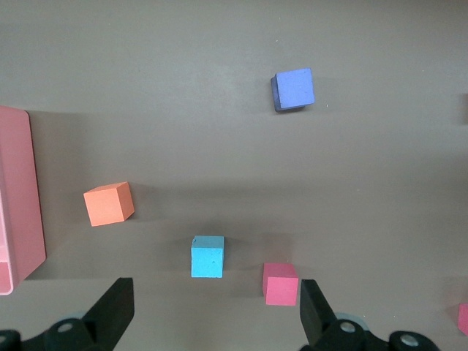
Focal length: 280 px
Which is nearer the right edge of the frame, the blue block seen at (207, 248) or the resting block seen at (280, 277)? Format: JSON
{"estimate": "the resting block"}

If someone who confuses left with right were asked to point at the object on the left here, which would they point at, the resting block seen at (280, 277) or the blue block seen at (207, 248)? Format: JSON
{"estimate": "the resting block"}

